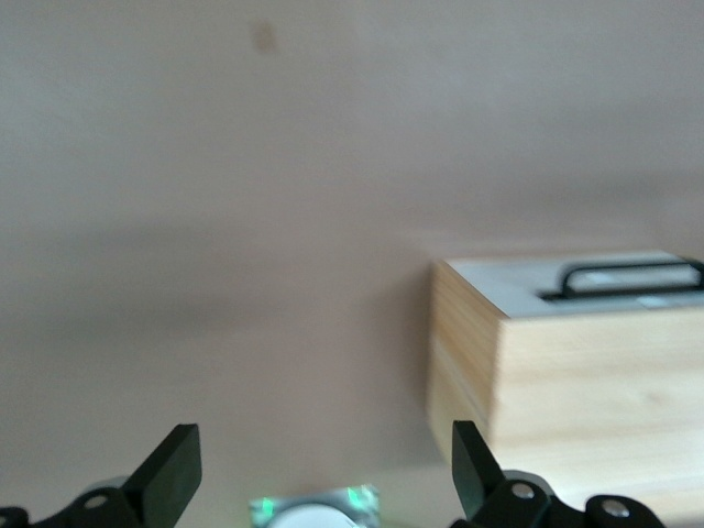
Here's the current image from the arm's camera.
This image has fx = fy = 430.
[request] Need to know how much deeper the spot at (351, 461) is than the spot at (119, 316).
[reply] Approximately 11.2cm.
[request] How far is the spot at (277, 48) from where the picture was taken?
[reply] The depth is 47.2cm.
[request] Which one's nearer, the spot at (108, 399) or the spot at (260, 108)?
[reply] Going with the spot at (260, 108).
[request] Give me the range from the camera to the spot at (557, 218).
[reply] About 57.7cm.
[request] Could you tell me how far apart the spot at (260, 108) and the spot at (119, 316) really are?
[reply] Estimated: 31.7cm.
